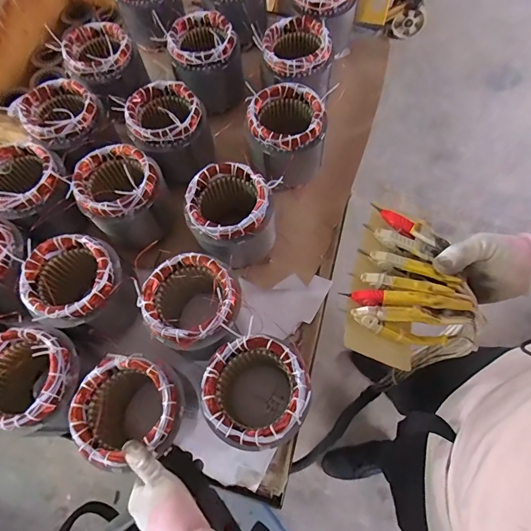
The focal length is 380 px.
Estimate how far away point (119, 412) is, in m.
0.502
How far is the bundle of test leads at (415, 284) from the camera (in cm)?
39.1
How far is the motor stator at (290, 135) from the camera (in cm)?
74.3
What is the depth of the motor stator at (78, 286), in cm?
64.2
